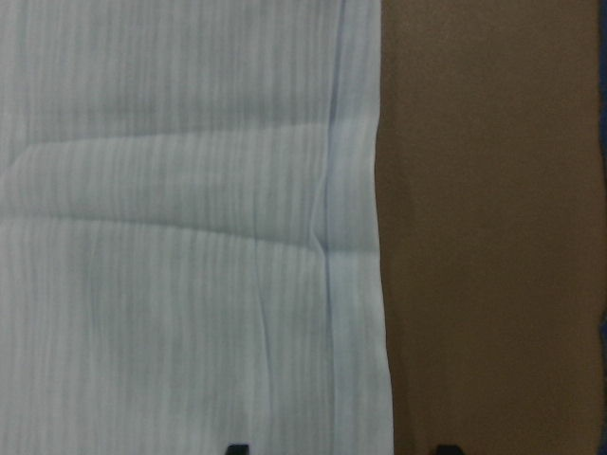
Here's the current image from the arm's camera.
what is distance of the spot at <281, 222> to the camera
Answer in centimeters.
The distance from the camera to the spot at <281, 222> is 15 cm.

What's the depth to the spot at <415, 437>, in centimeters?
Relative to the camera, the spot at <415, 437> sits at a depth of 15 cm.

Estimate the distance from the camera to the spot at <382, 222>. Answer in centimeters.
Looking through the camera, the spot at <382, 222> is about 15 cm away.

